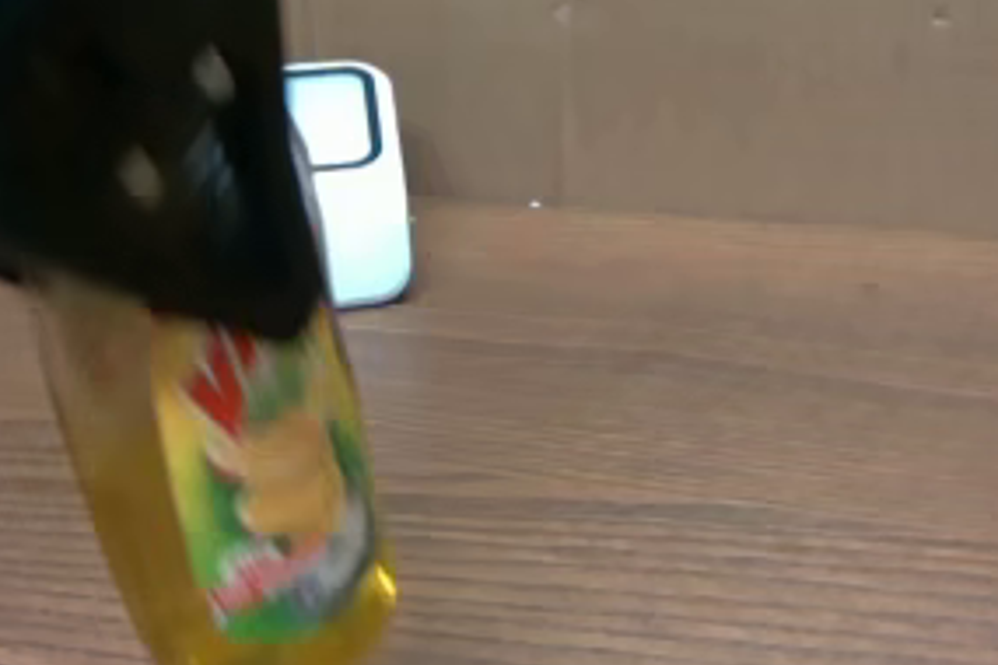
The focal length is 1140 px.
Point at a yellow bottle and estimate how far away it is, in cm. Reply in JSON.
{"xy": [211, 421], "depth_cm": 21.4}
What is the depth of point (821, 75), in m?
0.59
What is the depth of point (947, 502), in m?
0.40
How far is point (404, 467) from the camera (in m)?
0.43
